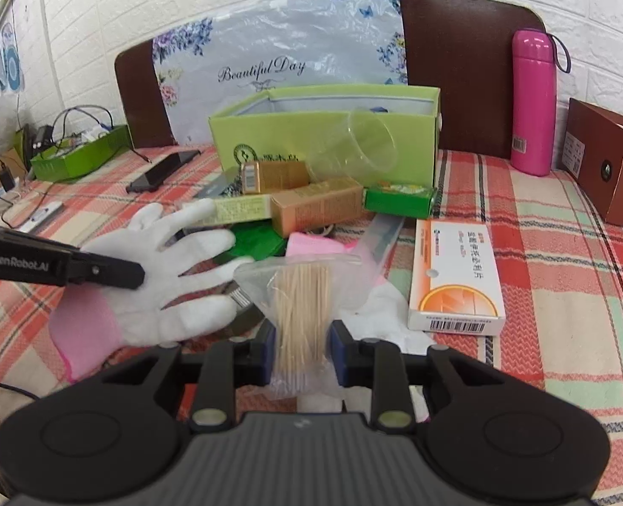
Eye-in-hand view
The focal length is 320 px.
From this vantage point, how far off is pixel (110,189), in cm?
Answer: 46.8 centimetres
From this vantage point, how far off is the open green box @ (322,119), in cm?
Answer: 30.9 centimetres
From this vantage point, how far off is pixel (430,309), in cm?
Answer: 18.8 centimetres
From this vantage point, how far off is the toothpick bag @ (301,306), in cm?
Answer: 13.7 centimetres
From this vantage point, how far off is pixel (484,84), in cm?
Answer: 34.9 centimetres
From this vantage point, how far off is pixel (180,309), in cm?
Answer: 17.9 centimetres
